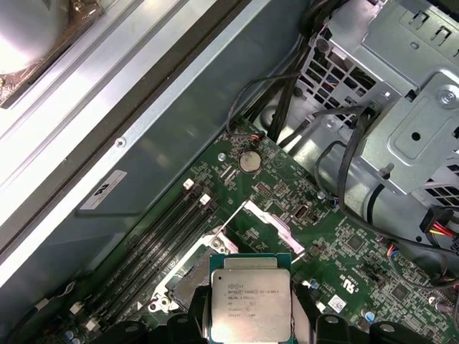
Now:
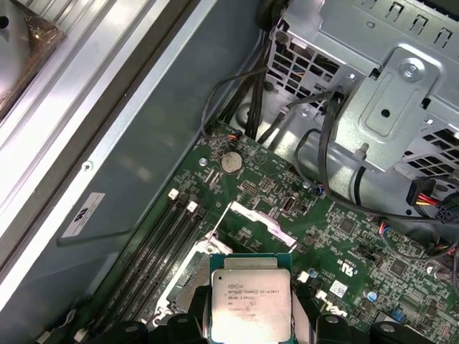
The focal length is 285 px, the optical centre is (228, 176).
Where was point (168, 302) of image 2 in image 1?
[166, 290]
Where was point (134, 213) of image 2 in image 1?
[148, 196]
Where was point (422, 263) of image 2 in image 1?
[424, 292]
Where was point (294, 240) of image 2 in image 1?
[302, 248]
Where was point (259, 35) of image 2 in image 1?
[297, 40]
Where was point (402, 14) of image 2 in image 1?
[448, 40]
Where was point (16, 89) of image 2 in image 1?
[49, 57]
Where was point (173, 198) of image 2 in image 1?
[187, 188]
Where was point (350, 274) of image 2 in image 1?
[350, 291]
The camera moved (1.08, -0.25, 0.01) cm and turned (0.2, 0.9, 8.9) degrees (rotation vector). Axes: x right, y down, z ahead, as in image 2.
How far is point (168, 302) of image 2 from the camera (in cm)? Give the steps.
Same point in image 1: (166, 290)
Lens distortion: small
Corrected for the turn = (166, 290) rotated by (-0.2, -0.9, -8.9) degrees = (180, 300)
Disparity in x = 180 − 168 = 12 px
Pixels from centre = 180 − 228 = -48 px
Depth = (focal length × move right − pixels from centre × move ahead) / disparity = (285 × 1.08 − (-48) × 0.01) / 12 = (307.8 − (-0.48)) / 12 = 308.28 / 12 = 25.7 cm
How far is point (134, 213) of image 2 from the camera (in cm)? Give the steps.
Same point in image 1: (148, 196)
Lens distortion: small
Corrected for the turn = (148, 196) rotated by (-0.2, -0.9, -8.9) degrees = (147, 210)
Disparity in x = 147 − 134 = 13 px
Pixels from centre = 147 − 228 = -81 px
Depth = (focal length × move right − pixels from centre × move ahead) / disparity = (285 × 1.08 − (-81) × 0.01) / 13 = (307.8 − (-0.81)) / 13 = 308.61 / 13 = 23.7 cm
